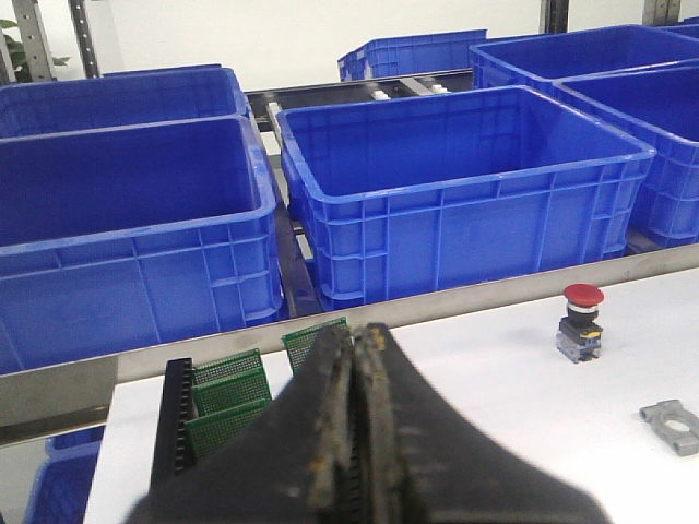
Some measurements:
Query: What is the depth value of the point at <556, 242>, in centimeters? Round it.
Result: approx. 68 cm
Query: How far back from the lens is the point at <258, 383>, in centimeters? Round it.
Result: approx. 44 cm
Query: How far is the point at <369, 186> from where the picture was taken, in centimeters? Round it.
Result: approx. 91 cm
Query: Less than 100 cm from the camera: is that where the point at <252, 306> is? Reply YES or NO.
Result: YES
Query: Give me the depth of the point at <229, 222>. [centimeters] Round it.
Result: approx. 54 cm
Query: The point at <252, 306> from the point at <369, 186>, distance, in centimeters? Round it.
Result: approx. 37 cm
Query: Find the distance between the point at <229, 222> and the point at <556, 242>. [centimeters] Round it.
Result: approx. 41 cm
